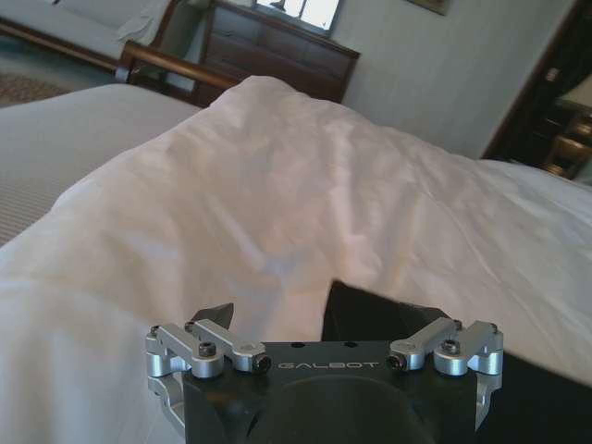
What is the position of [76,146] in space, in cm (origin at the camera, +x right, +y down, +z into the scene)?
(-46.9, -17.1, 76.7)

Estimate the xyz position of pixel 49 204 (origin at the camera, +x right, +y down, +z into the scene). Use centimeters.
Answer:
(-38.9, -3.5, 56.8)

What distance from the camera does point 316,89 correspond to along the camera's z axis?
285.2cm

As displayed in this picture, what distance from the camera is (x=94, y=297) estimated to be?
0.602 ft

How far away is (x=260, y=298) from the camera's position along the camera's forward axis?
0.282m

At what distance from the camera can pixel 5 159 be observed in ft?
2.066

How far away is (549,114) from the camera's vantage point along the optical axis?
3172 mm

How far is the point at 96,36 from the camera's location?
246.0 cm

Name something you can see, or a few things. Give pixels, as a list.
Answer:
- clothes (370,310)

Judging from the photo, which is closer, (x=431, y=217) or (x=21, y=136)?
(x=431, y=217)

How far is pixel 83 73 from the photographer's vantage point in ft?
9.329

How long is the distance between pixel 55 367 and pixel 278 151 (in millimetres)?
502

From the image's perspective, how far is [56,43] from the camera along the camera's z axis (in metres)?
2.462

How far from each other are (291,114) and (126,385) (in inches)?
37.65

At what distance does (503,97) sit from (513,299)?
3.579 metres

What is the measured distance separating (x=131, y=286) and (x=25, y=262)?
0.179ft

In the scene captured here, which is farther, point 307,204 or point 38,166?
point 38,166

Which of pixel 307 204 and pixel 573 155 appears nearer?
pixel 307 204
